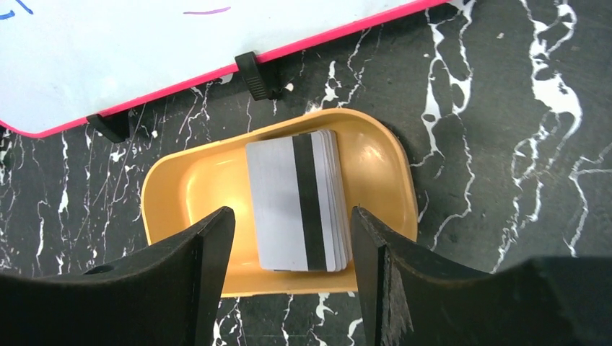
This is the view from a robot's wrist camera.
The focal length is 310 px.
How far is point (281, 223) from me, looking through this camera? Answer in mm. 203
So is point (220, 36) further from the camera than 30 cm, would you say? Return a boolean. false
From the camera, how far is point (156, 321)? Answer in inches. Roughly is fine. 3
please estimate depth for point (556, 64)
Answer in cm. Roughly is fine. 16
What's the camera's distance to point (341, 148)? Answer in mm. 205
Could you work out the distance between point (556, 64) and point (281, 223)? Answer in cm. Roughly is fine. 18
